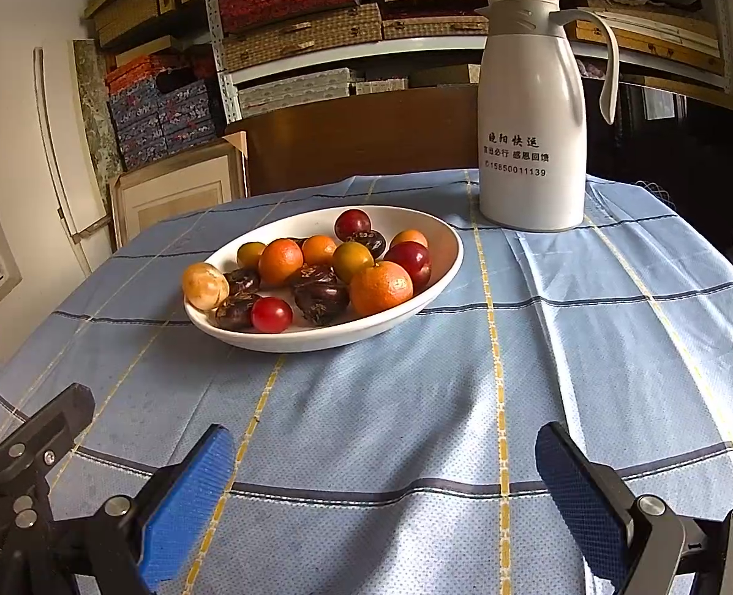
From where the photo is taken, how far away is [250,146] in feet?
3.917

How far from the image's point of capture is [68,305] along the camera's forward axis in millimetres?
439

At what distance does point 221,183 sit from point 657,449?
1338mm

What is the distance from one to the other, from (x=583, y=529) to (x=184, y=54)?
77.57 inches

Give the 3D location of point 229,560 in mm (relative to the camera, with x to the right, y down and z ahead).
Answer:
(-72, 131, 147)

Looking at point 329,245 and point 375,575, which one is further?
point 329,245

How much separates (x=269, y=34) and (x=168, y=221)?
778 mm

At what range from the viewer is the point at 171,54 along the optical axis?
1248 millimetres

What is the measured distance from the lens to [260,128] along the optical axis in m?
1.171

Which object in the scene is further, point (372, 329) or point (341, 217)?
point (341, 217)

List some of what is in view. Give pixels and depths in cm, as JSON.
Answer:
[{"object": "plate", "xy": [449, 272], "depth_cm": 27.8}]

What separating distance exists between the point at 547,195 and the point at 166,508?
1.431 feet

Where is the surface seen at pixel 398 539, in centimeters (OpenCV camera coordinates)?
(1.4, 11.2, 14.8)

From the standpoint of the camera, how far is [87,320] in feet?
1.292

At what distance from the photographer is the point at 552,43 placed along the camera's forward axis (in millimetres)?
309

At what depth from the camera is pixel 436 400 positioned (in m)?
0.222

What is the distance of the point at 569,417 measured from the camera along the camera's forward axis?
0.191m
